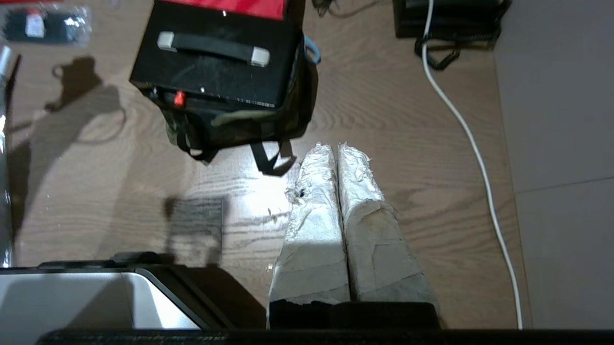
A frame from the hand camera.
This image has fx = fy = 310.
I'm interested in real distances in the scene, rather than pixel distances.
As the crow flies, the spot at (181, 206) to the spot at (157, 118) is 8.0 inches.
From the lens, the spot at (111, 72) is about 27.3 inches away.
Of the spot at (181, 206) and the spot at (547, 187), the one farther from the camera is the spot at (181, 206).
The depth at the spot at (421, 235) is 24.1 inches.
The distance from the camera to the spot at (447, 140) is 25.2 inches.
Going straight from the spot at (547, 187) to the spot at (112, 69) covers 35.9 inches.
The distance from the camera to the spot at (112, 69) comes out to 27.4 inches.
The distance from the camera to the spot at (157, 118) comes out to 26.5 inches.
